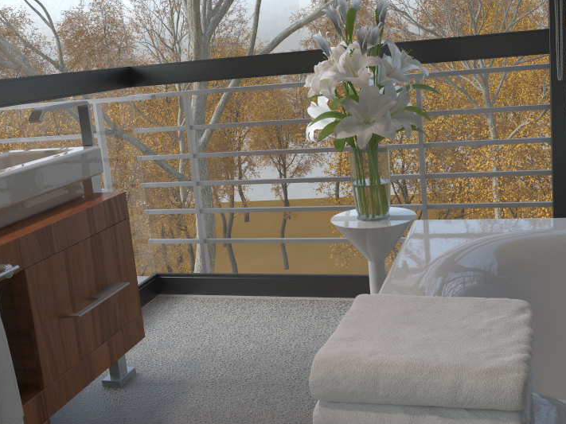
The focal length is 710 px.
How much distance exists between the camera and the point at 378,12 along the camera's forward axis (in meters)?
2.30

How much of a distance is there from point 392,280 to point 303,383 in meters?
0.75

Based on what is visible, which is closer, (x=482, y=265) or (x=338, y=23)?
(x=482, y=265)

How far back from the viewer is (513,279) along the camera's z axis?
1.98 m

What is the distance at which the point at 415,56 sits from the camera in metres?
2.78

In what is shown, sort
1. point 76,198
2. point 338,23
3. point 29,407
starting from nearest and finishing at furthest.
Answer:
point 29,407, point 76,198, point 338,23

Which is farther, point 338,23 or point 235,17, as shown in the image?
point 235,17

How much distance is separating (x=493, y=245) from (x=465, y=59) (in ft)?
3.26

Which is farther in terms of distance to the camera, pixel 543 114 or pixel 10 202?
pixel 543 114

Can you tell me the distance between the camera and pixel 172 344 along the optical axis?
280 cm

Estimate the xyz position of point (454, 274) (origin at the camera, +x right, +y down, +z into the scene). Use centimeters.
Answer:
(45, 16, 184)

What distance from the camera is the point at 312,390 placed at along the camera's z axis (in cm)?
108

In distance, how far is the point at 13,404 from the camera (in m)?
1.56

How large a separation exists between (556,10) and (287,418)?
1737mm

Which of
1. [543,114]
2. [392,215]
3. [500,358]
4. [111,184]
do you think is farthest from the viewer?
[543,114]

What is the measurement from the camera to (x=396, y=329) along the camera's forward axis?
3.83 feet

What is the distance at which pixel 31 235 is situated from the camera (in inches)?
69.6

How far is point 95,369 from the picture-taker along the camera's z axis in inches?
79.9

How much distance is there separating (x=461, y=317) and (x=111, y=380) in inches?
63.9

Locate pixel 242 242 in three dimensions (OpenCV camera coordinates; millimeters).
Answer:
(-431, 319, 7528)

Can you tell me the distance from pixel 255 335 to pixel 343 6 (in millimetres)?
1305

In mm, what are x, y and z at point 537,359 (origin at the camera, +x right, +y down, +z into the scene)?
(691, 401, 1927)

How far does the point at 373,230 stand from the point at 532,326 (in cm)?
126
